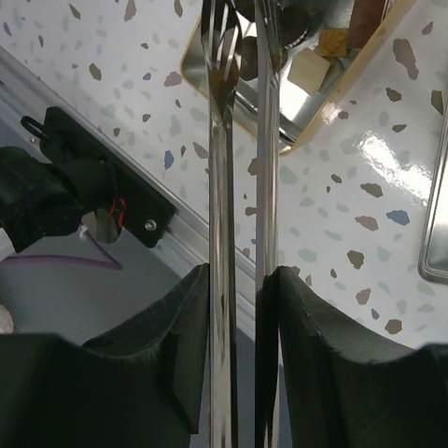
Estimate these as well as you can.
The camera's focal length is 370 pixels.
Work out how far the gripper fingertips are from the chocolates near (309, 65). In inches, please. Digits only.
Answer:
7.5
how far from the tin near (351, 85) are the gripper tips right now
In inches, please. Digits only.
Answer:
8.0
